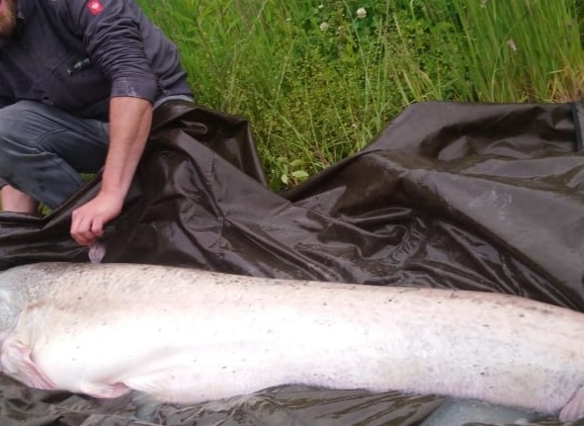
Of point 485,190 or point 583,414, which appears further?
point 485,190

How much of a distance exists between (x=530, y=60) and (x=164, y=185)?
5.87 feet

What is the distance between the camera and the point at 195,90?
14.1ft

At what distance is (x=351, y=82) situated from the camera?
399cm

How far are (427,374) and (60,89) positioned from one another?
2.31 metres

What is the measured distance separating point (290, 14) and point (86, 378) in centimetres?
275

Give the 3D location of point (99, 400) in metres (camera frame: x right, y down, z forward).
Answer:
(-0.68, 0.67, 2.72)

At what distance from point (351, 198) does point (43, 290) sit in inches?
51.1

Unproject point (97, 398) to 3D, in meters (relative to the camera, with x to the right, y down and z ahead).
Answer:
(-0.69, 0.66, 2.74)

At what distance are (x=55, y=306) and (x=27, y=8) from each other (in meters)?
1.43

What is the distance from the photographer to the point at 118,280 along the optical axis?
2.93 m

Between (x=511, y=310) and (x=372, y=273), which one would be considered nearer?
(x=511, y=310)

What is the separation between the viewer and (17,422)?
2479 mm

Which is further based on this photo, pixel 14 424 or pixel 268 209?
pixel 268 209

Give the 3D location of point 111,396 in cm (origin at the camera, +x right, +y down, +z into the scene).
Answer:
(-64, 65, 271)

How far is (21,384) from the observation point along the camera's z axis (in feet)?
9.28

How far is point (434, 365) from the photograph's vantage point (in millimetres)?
2349

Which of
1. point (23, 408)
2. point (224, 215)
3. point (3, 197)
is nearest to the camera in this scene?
point (23, 408)

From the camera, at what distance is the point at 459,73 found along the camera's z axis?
374cm

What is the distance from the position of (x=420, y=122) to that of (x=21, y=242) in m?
1.84

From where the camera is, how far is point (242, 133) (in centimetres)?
356

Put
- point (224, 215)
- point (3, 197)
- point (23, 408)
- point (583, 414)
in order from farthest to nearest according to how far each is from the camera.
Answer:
1. point (3, 197)
2. point (224, 215)
3. point (23, 408)
4. point (583, 414)

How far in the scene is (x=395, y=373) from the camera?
2382 millimetres
